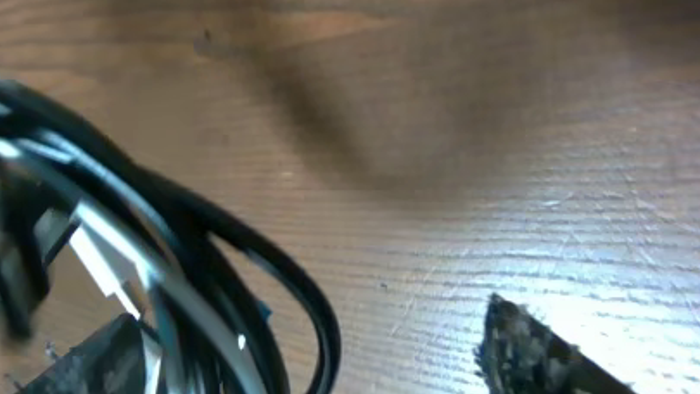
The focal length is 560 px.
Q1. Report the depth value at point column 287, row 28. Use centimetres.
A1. 22.3cm

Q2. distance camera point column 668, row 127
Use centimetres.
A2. 16.0cm

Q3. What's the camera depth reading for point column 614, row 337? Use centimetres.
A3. 17.6cm

